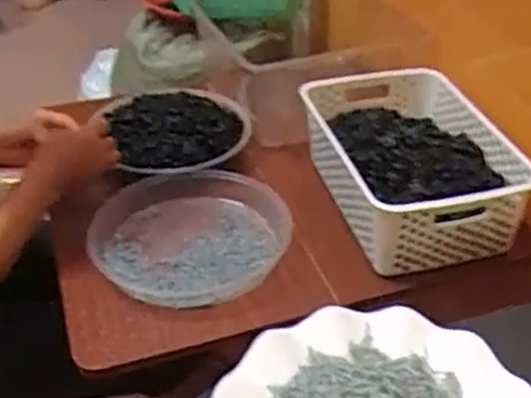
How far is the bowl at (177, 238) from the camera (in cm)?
90.0
